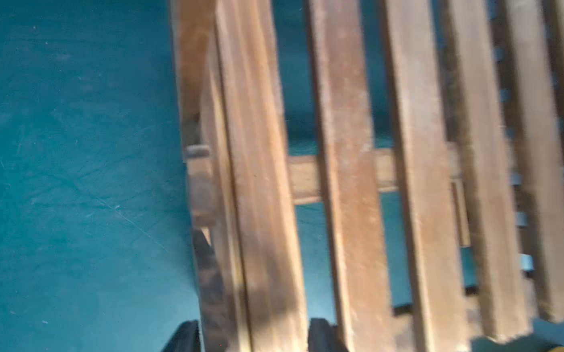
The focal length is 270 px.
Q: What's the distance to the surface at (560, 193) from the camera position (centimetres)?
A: 15.9cm.
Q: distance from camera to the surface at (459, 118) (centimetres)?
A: I'd say 13.8cm.
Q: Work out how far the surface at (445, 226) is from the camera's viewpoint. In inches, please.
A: The depth is 5.0in.
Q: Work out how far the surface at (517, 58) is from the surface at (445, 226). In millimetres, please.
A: I get 95mm.
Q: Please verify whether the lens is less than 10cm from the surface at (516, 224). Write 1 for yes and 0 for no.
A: 0
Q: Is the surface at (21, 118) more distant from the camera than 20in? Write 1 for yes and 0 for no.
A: 0
